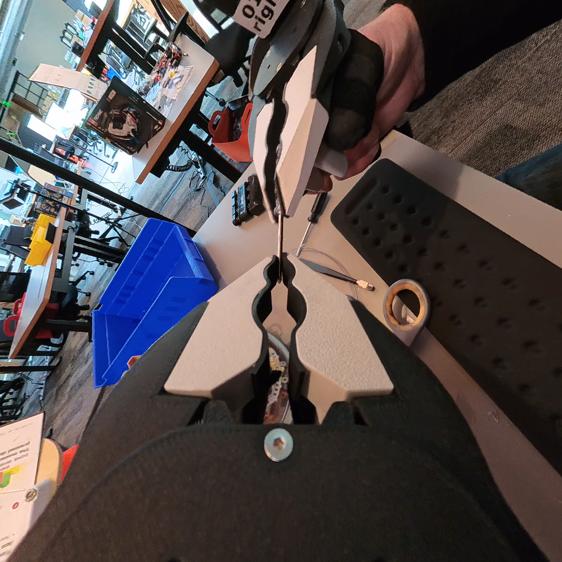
camera range to the thin metal shaft at 280,240:
5.8 inches
distance from camera to the white table at 231,243:
18.6 inches
the blue bin at 152,289 camera range:
23.4 inches
depth of point 391,240:
10.2 inches
distant one of the black-handled screwdriver at 312,219, the perforated black mat at 441,258:
The black-handled screwdriver
